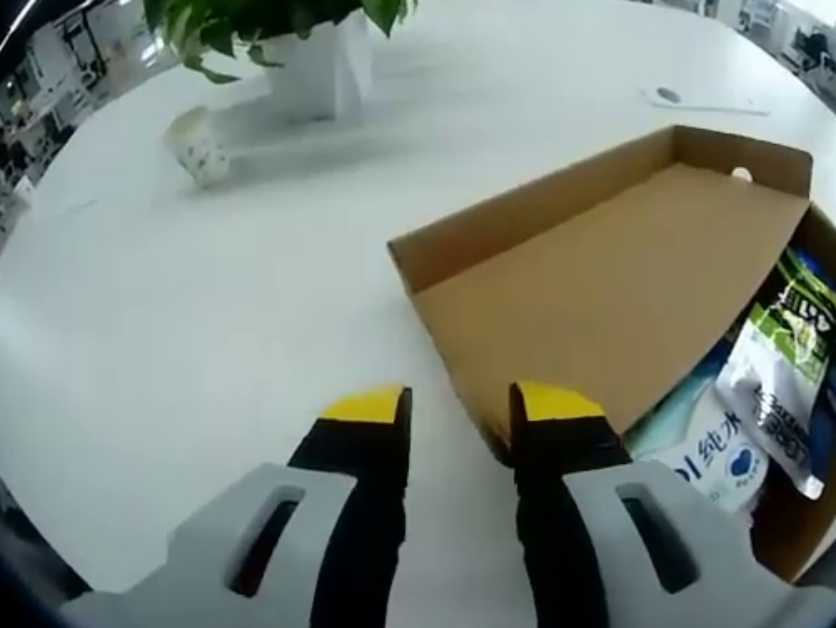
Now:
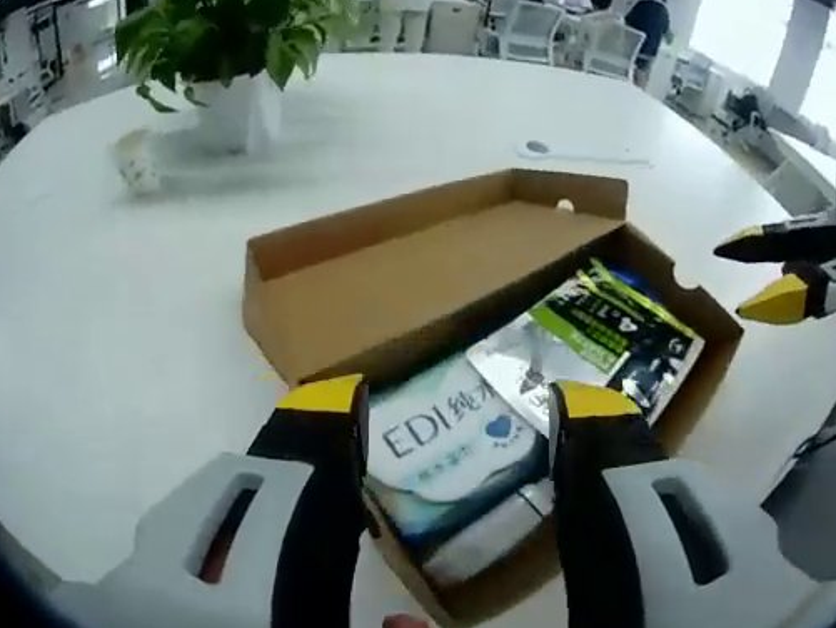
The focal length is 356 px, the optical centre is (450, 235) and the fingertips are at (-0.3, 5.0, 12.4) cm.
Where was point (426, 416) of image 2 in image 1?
[677, 470]
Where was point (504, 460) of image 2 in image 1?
[743, 498]
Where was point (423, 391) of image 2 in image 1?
[667, 439]
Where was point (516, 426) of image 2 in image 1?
[755, 459]
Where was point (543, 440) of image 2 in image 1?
[775, 469]
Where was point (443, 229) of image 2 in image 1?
[611, 206]
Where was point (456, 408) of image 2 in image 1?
[705, 452]
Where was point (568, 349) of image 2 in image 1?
[786, 360]
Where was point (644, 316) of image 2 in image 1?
[834, 314]
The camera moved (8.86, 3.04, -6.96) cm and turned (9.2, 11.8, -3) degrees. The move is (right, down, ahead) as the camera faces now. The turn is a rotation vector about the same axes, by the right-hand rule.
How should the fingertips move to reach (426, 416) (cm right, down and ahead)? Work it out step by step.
Match in image 1: (677, 470)
Lens distortion: too large to triangulate
Depth ≈ 18.1 cm
Right of the camera ≈ -1.4 cm
Down from the camera ≈ 10.2 cm
From the fingertips = (right, down, depth) - fingertips = (-1.4, 10.2, 18.1) - (-0.3, 5.0, 12.4) = (-1.1, 5.2, 5.7) cm
Between the fingers? no
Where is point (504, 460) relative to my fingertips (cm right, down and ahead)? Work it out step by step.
Match in image 1: (743, 498)
Lens distortion: too large to triangulate
Depth ≈ 16.6 cm
Right of the camera ≈ 3.0 cm
Down from the camera ≈ 12.4 cm
From the fingertips = (right, down, depth) - fingertips = (3.0, 12.4, 16.6) - (-0.3, 5.0, 12.4) = (3.3, 7.4, 4.2) cm
Between the fingers? no
